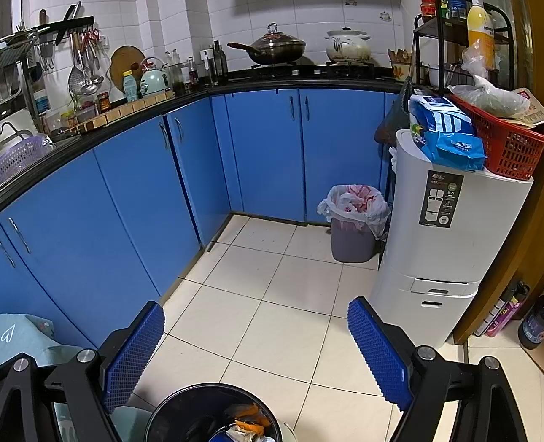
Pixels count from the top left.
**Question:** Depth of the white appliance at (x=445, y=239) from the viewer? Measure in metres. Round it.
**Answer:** 0.50

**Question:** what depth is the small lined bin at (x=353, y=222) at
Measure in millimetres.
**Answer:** 1026

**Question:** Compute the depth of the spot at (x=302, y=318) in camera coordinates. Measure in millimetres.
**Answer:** 957

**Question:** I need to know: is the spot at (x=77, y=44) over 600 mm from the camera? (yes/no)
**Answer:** yes

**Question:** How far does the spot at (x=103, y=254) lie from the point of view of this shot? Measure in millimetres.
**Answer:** 718

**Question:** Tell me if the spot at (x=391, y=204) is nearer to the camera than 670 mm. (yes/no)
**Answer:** no

